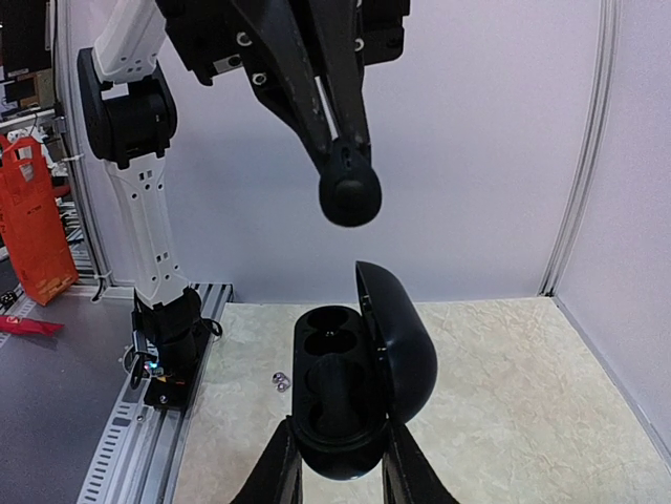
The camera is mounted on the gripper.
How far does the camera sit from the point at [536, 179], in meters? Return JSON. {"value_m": 0.632}
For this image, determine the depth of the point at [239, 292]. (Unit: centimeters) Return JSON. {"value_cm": 73.4}
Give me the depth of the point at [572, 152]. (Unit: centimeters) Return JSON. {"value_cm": 60.4}
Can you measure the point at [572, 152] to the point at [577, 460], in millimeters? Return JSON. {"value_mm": 569}
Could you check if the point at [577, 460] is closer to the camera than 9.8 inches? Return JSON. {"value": false}
